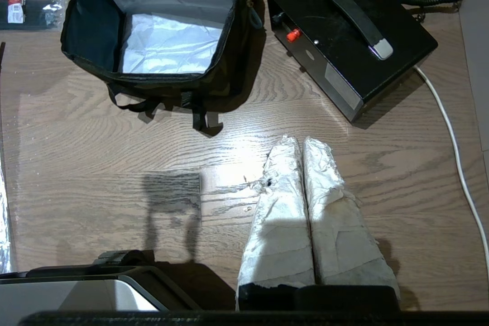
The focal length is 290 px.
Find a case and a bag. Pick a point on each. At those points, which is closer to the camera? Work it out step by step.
Case: at (333, 49), depth ≈ 50.1 cm
Bag: at (219, 86), depth ≈ 56.7 cm
Depths: 50.1 < 56.7
Closer: case
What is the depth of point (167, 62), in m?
0.668
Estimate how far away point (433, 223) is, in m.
0.591
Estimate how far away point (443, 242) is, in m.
0.588
